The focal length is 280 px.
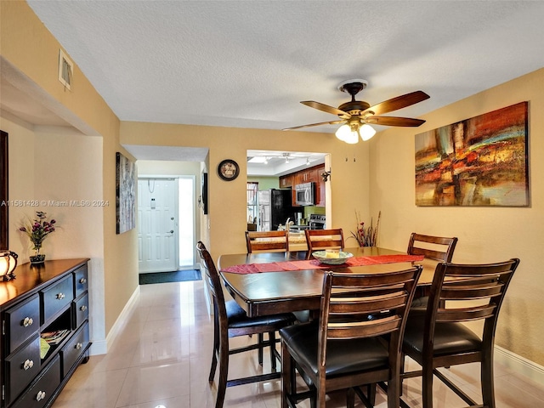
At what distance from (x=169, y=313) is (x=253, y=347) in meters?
1.75

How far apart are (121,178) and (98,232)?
75cm

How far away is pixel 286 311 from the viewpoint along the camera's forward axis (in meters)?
1.45

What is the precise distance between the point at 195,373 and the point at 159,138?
245 cm

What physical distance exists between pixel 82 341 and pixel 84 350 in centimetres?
12

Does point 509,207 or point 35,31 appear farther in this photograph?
point 509,207

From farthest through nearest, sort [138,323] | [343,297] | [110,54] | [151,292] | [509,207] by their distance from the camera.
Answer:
[151,292], [138,323], [509,207], [110,54], [343,297]

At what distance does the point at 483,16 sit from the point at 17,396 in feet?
10.4

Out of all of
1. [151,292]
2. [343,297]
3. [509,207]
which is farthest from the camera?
[151,292]

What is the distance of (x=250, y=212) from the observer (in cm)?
762

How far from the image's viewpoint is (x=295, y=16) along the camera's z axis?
1478 mm

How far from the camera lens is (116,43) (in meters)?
1.71

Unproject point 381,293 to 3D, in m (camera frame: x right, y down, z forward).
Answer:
(0.52, 0.43, 1.34)

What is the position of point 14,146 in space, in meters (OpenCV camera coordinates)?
(-1.93, -0.43, 2.10)

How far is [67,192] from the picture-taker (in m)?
2.40

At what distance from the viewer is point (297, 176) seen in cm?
620

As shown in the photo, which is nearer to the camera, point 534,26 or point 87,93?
point 534,26

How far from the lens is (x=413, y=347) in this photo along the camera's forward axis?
1615mm

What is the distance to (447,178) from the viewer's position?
9.16 feet

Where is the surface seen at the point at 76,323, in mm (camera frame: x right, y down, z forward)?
(-1532, 934, 2191)

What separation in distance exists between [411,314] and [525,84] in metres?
1.97

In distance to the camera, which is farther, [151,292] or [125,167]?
[151,292]

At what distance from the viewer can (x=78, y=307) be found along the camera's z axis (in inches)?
88.2
